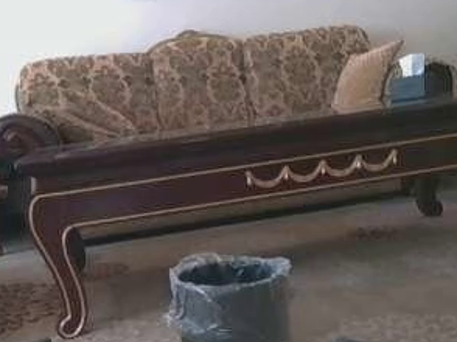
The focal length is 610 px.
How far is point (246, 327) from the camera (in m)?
1.100
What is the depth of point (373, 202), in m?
3.068
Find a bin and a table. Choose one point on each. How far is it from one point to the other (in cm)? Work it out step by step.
Bin: pixel (233, 327), depth ~ 110.0 cm
Table: pixel (313, 148), depth ~ 172.3 cm
Gap in the image plane ~ 48.6 cm
Depth gap = 172.3 - 110.0 = 62.3 cm
Total distance = sqrt(gap in the image plane**2 + depth gap**2) = sqrt(48.6**2 + 62.3**2) = 79.0 cm
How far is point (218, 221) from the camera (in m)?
2.951
